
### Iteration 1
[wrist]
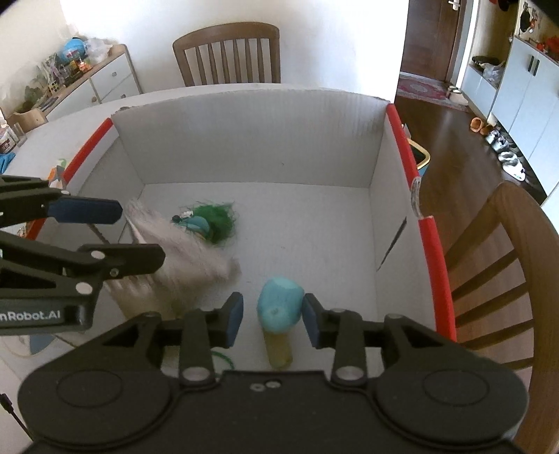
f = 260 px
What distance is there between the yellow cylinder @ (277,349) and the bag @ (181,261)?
Roughly 0.090 meters.

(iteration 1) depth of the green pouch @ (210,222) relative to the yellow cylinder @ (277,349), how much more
Roughly 0.056 meters.

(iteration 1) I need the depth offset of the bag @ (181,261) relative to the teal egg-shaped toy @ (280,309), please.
Roughly 0.026 meters.


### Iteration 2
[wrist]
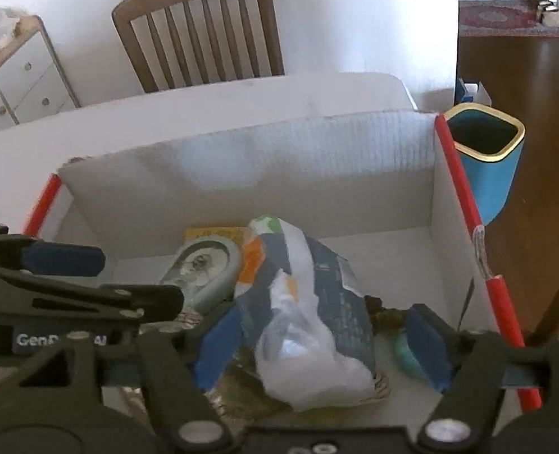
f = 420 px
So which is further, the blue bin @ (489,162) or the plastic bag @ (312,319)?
The blue bin.

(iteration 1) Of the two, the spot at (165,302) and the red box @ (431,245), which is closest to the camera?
The red box @ (431,245).

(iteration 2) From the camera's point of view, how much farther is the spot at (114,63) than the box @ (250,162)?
Roughly 0.957 meters.

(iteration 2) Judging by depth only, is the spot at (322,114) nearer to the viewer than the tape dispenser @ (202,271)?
No.

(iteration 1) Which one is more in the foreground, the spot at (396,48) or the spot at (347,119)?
The spot at (347,119).

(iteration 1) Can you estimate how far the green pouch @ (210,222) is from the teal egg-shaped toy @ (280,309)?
Roughly 0.120 meters.

